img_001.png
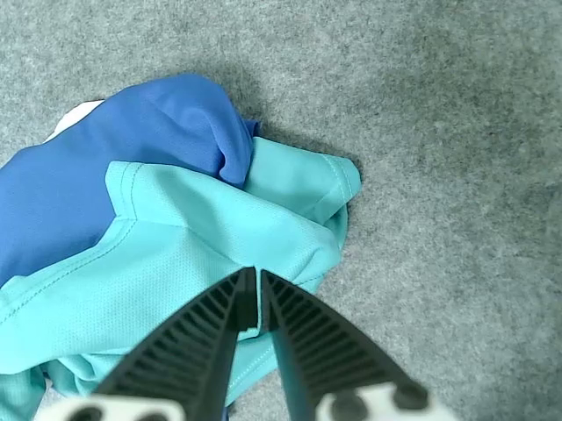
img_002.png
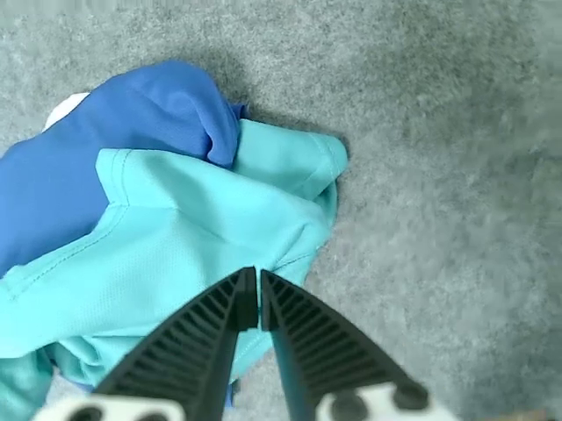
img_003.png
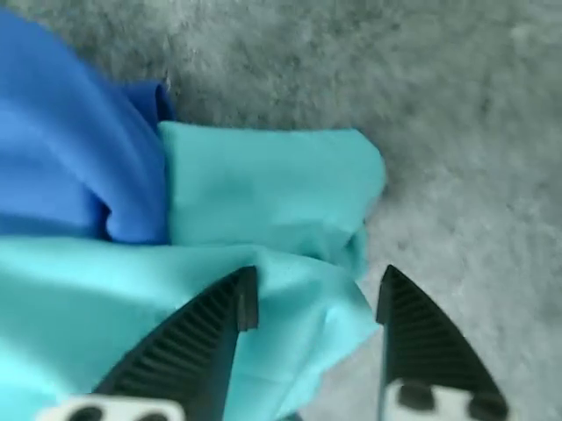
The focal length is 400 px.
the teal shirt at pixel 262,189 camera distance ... 0.117 m.
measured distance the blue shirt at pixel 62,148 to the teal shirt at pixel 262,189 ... 0.052 m.
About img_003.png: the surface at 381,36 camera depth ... 0.127 m.
